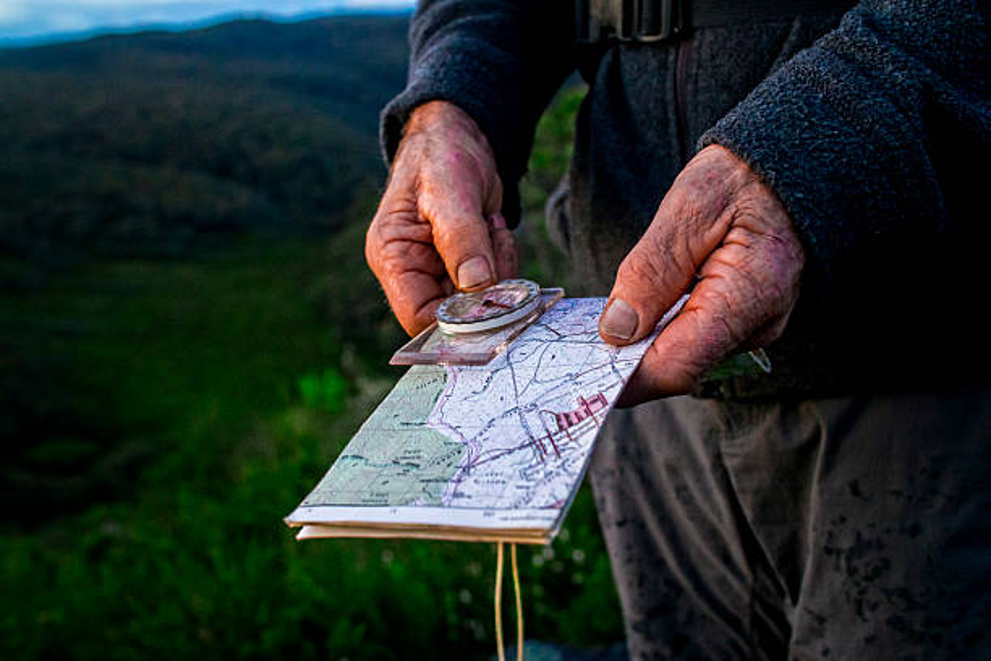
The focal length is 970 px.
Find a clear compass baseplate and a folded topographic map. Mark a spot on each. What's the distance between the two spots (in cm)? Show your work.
Clear compass baseplate: pixel (478, 324), depth ~ 46.9 cm
Folded topographic map: pixel (478, 441), depth ~ 40.0 cm
Gap across the image ~ 4.8 cm
Depth gap = 46.9 - 40.0 = 6.9 cm
Distance = sqrt(gap across the image**2 + depth gap**2) = sqrt(4.8**2 + 6.9**2) = 8.4 cm
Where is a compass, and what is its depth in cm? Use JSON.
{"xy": [489, 307], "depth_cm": 48.0}
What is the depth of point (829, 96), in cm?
38.7
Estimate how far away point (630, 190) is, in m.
0.532
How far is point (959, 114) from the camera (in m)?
0.380
